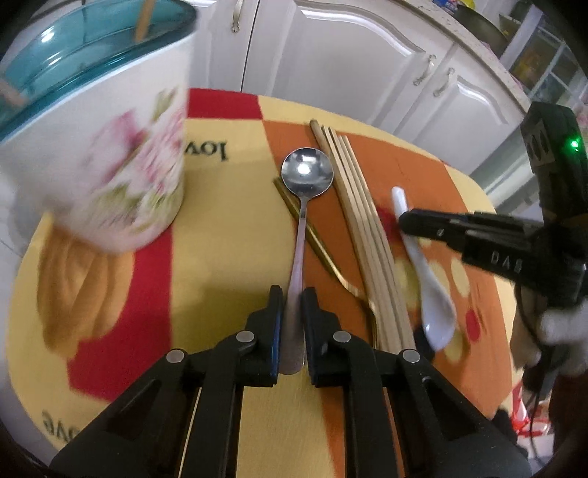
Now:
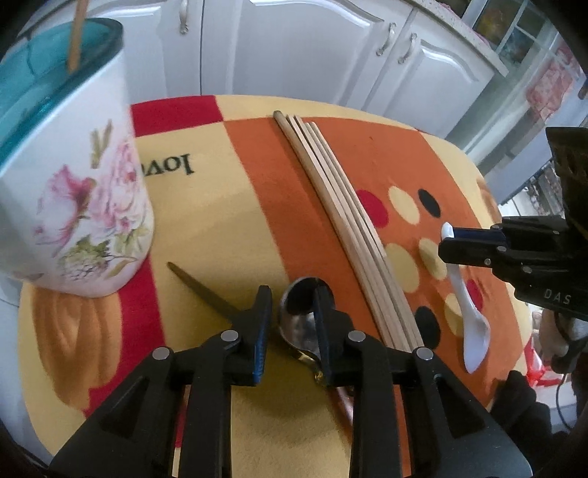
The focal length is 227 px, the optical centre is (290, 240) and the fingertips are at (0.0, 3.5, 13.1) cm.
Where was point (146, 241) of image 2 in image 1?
[172, 212]
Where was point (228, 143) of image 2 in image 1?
[264, 141]
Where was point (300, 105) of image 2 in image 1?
[336, 119]
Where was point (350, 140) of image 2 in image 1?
[378, 160]
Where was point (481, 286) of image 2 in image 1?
[480, 319]
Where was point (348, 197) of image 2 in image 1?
[368, 210]
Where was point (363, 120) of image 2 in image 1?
[392, 143]
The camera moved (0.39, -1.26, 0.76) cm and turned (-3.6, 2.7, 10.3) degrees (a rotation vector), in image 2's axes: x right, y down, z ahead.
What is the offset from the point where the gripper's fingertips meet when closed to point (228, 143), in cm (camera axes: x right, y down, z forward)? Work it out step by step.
In image 1: (264, 141)
Lens distortion: too large to triangulate
Estimated depth ≈ 17.7 cm
Right of the camera ≈ -5.4 cm
Down from the camera ≈ -8.3 cm
From the fingertips = (right, down, depth) - fingertips = (-5.4, -8.3, 17.7) - (0.0, 3.5, 13.1) = (-5.4, -11.8, 4.6) cm
Is that point where the fingertips would close? no
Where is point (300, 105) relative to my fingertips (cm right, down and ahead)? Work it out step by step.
In image 1: (336, 119)
Lens distortion: too large to triangulate
Estimated depth ≈ 22.3 cm
Right of the camera ≈ 1.1 cm
Down from the camera ≈ -15.3 cm
From the fingertips = (right, down, depth) - fingertips = (1.1, -15.3, 22.3) - (0.0, 3.5, 13.1) = (1.1, -18.8, 9.2) cm
Is that point where the fingertips would close? no
